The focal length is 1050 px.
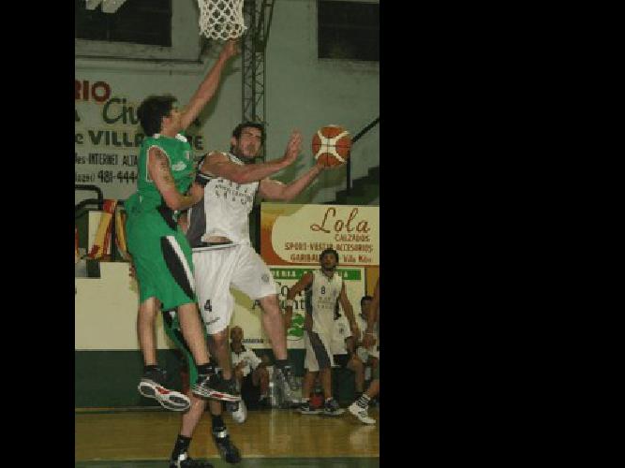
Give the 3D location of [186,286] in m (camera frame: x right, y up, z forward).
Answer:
(-0.71, -0.30, 5.90)

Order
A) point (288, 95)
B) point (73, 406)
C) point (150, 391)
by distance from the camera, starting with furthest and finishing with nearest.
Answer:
point (288, 95)
point (150, 391)
point (73, 406)

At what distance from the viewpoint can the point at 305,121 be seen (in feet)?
22.6

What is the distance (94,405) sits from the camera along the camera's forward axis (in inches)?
255

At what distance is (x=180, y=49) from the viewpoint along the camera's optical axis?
630cm

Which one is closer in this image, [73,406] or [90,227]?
[73,406]

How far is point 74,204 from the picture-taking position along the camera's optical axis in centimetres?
491

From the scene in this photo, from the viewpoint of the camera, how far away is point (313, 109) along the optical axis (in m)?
6.87

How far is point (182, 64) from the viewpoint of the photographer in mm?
6468

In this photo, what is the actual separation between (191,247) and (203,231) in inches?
6.3

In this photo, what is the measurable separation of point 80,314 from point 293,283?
1.46 meters

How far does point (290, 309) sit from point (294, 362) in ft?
1.67

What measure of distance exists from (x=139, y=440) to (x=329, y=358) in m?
1.67

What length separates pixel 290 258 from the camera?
6.90 metres

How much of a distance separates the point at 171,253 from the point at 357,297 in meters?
1.75

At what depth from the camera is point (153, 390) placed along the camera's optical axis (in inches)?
230

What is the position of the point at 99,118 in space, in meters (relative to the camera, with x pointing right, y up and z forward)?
(-1.23, 0.67, 5.99)

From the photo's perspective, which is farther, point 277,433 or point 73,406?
point 277,433

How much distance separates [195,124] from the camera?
6.13 meters

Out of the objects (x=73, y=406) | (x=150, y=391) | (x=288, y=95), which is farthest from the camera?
(x=288, y=95)

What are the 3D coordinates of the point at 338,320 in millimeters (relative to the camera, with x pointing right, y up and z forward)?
(181, -602, 7303)

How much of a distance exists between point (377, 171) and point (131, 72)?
164 cm

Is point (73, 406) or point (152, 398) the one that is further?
point (152, 398)
